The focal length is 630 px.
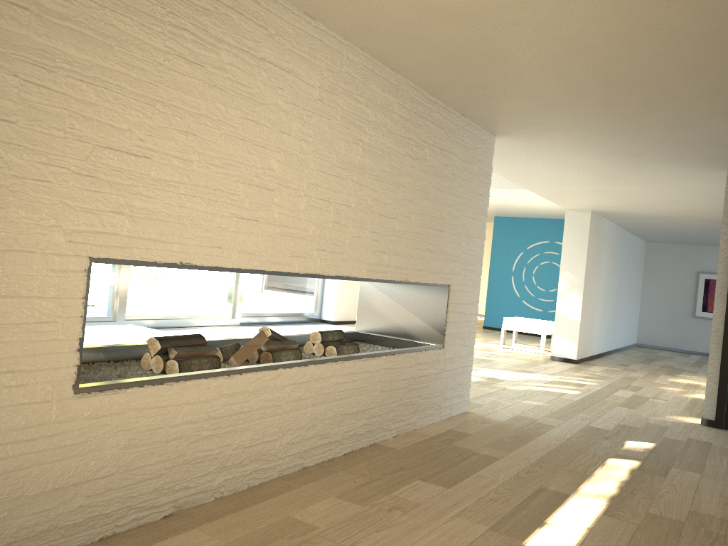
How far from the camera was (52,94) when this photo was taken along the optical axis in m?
1.73

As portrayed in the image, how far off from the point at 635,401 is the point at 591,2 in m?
4.28

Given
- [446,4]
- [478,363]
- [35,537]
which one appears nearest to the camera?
[35,537]

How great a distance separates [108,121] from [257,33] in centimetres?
76

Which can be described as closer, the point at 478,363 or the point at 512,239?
the point at 478,363

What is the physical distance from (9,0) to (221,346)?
1982mm

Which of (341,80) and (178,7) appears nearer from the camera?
(178,7)

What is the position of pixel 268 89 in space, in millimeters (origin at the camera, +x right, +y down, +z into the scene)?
(-371, -679, 2448)

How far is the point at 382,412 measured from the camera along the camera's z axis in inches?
135

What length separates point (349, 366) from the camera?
3105 mm

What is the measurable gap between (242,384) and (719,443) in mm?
3453

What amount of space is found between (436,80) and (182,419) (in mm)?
2132

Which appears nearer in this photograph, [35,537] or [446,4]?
[35,537]

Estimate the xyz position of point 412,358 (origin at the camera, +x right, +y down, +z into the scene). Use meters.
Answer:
(0.28, 0.55, 3.67)

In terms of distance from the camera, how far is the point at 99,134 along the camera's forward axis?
1.86 m

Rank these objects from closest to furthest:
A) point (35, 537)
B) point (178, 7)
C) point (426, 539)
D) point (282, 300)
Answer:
point (35, 537)
point (178, 7)
point (426, 539)
point (282, 300)

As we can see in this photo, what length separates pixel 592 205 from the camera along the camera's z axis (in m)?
7.48

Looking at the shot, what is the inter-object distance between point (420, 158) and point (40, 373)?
2.34 m

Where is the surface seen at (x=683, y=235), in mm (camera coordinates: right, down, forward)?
(5040, -461, 9942)

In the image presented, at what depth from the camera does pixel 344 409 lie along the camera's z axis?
122 inches

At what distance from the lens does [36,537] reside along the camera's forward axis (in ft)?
5.89

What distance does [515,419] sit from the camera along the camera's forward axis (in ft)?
14.3

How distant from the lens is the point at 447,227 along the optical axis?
3918 mm
